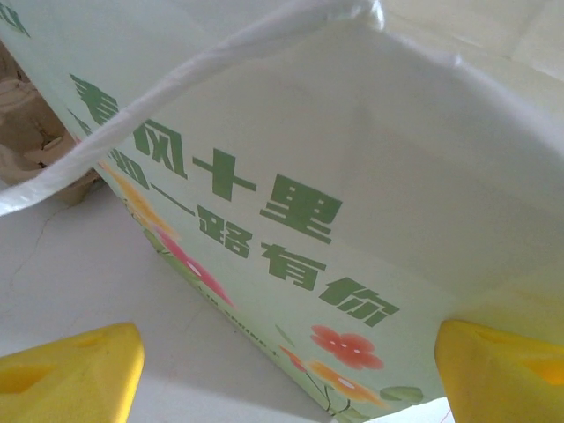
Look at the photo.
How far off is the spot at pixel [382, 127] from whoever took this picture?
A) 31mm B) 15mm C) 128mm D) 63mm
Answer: D
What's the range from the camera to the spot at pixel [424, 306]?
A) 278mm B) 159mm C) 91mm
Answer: C
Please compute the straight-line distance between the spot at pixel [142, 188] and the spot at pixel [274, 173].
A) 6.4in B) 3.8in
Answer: B
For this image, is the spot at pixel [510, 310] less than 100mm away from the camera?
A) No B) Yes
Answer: B
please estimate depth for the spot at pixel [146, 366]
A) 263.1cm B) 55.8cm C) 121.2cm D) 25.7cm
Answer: D
